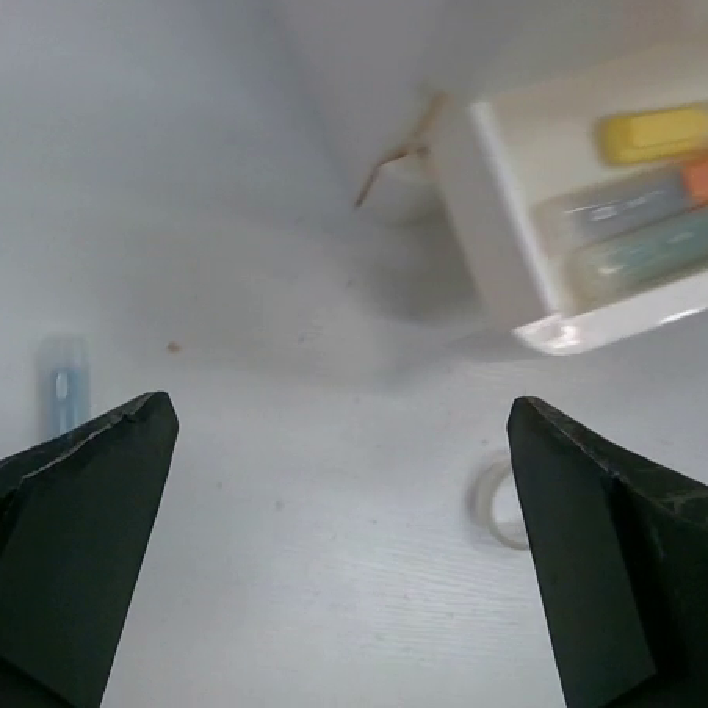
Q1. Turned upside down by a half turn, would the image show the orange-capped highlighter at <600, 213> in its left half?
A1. Yes

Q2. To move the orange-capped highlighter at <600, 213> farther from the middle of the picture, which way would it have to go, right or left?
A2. Right

